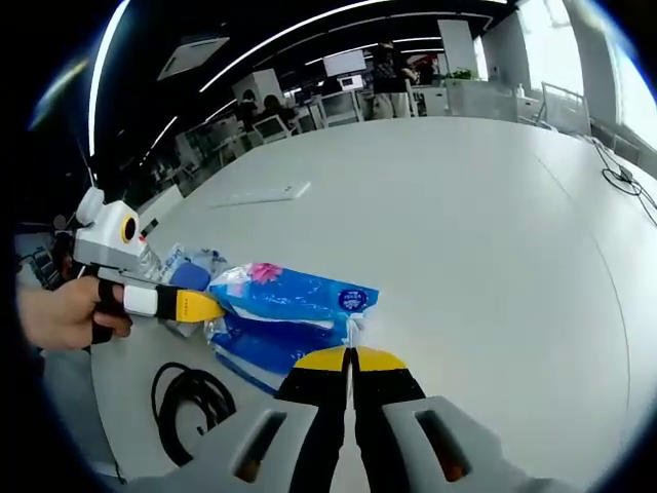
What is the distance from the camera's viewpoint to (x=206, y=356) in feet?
0.53

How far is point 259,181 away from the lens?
1.620 ft

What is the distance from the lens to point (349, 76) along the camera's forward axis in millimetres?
2419

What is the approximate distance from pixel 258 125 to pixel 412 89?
2.11m

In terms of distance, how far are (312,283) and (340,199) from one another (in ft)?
0.56

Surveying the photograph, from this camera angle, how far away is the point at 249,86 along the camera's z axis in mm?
3393

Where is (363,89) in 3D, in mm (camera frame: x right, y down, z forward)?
(271, -2349, 2491)

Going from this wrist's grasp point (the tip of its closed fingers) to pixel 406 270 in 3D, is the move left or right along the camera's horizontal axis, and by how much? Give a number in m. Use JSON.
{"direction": "right", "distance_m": 0.042}

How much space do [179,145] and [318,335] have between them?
5744mm

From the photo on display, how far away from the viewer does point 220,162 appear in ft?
13.39

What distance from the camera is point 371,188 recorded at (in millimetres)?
308

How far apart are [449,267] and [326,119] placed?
8.701 ft

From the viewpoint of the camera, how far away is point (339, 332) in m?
0.14

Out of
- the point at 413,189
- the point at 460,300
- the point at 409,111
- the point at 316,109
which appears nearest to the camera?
the point at 460,300

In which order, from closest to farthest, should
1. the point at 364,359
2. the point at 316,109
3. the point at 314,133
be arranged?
the point at 364,359, the point at 314,133, the point at 316,109

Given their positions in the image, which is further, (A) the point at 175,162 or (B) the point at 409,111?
(A) the point at 175,162

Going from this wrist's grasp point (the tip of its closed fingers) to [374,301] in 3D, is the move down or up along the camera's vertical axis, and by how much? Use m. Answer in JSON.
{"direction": "up", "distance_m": 0.019}

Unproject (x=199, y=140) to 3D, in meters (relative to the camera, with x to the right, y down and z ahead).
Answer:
(-3.435, -2.641, 3.753)

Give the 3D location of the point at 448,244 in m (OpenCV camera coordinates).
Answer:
(0.099, -0.007, 0.192)

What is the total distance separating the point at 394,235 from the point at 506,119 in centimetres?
169.7

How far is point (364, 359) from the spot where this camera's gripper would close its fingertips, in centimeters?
3.9

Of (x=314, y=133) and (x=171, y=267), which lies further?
(x=314, y=133)

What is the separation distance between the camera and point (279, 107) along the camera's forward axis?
7.831 ft

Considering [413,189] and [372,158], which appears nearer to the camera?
[413,189]

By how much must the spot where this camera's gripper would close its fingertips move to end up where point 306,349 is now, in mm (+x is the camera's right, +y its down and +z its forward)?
(-39, 14, 13)

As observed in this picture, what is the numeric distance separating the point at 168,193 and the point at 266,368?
2.27 m

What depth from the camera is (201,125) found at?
3634 millimetres
